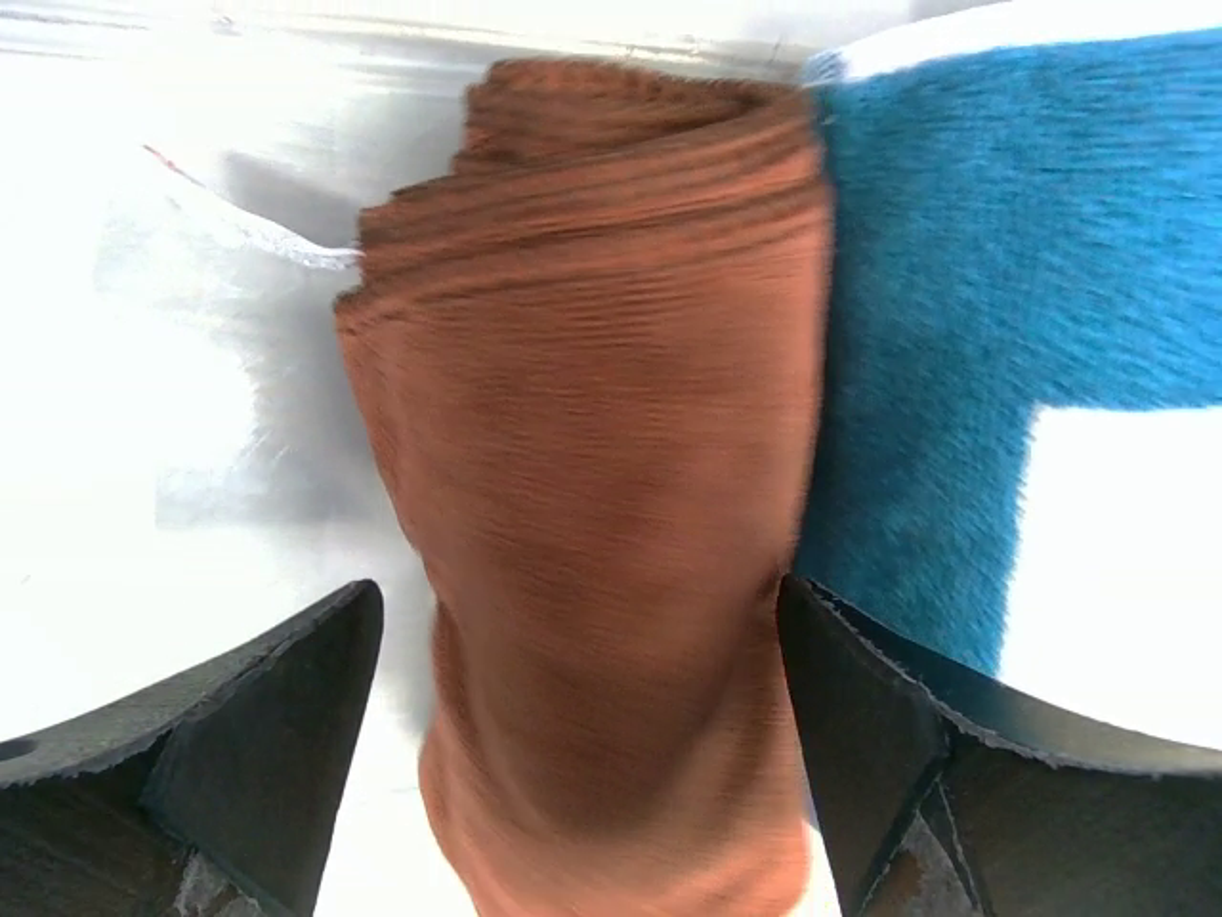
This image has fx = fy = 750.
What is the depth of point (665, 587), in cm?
12.2
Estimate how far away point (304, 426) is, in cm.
15.3
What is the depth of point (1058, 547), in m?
0.119
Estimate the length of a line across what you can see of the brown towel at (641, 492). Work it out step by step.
Physical size ~ 7.3 cm
Opposite edges: (386, 483), (800, 498)
Size in the image = sqrt((800 - 386)**2 + (498 - 483)**2) = 414 px
